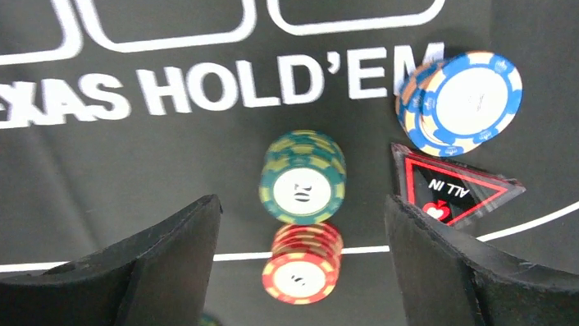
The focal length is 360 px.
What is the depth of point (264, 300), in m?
0.235
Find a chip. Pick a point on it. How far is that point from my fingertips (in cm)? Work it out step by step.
Where the fingertips would meet: at (299, 223), depth ≈ 14.8 cm
Chip: at (472, 91), depth ≈ 14.2 cm
Forward = object depth - fingertip depth = 14.2 - 14.8 = -0.6 cm
Right of the fingertips ≈ 6.9 cm
Down from the fingertips ≈ -5.4 cm
Total distance = sqrt(forward^2 + right^2 + down^2) = sqrt((-0.6)^2 + 6.9^2 + (-5.4)^2) = 8.8 cm
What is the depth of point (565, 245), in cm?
20.5
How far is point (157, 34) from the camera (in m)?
0.154
